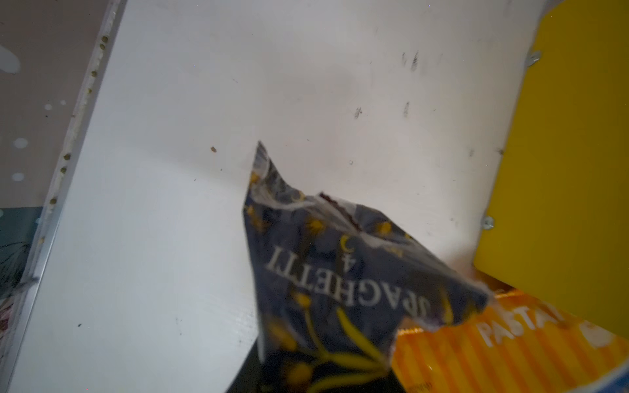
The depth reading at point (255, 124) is 7.1 inches.
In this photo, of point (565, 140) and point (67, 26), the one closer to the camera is point (565, 140).
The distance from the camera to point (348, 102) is 7.1 inches.
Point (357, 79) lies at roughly 7.1 inches from the camera.
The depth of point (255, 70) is 7.1 inches.
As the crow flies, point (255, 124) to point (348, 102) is 3.0 inches.
